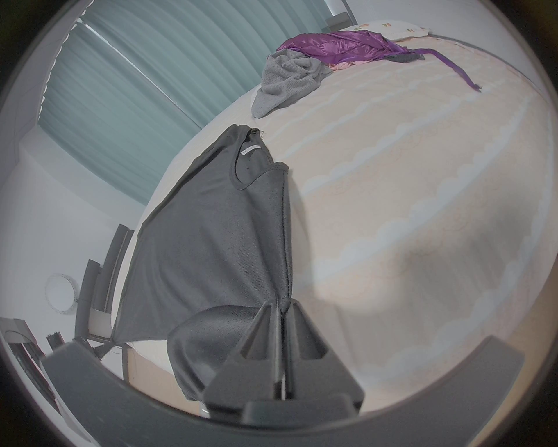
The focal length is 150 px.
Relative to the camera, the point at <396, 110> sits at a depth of 125 mm.
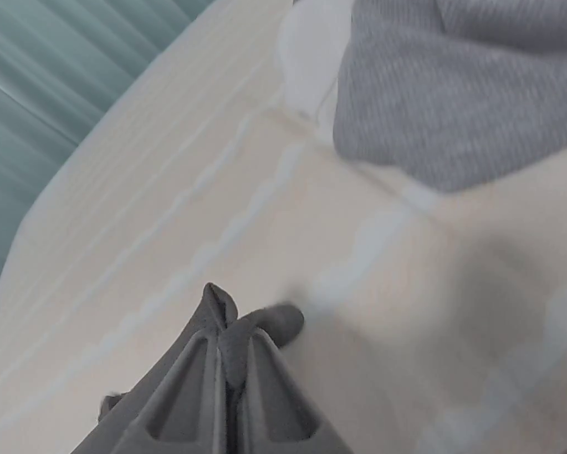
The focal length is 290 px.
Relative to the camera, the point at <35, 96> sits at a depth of 853 mm.
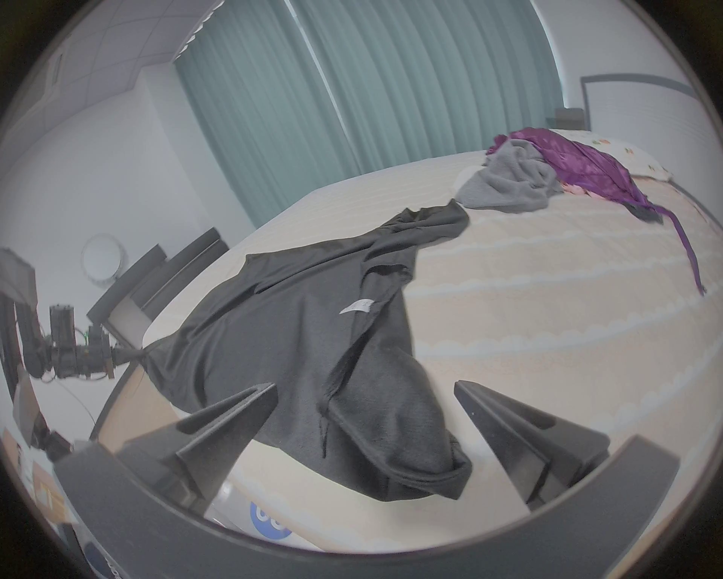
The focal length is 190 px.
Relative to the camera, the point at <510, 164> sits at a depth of 258 mm.
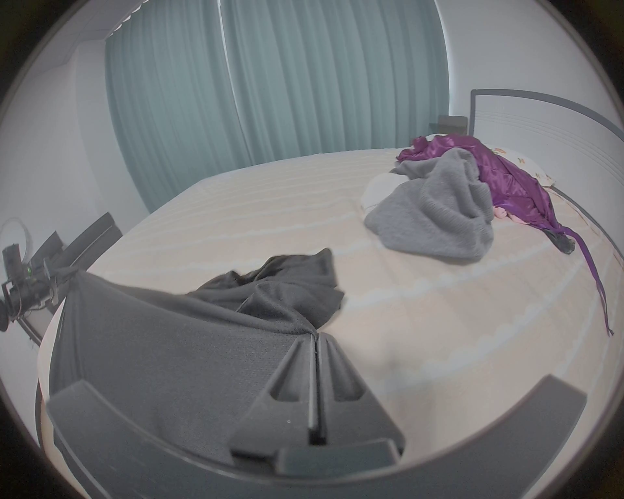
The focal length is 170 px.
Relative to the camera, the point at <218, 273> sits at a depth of 212 mm.
